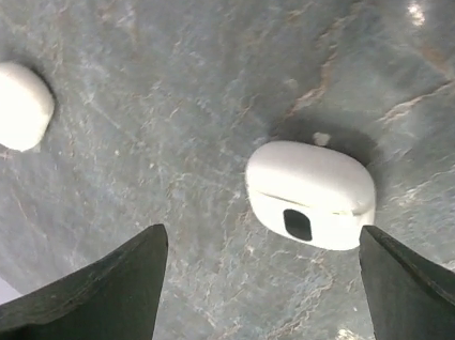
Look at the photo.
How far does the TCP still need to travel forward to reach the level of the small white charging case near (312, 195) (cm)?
1.4 cm
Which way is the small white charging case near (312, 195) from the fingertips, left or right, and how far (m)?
0.018 m right
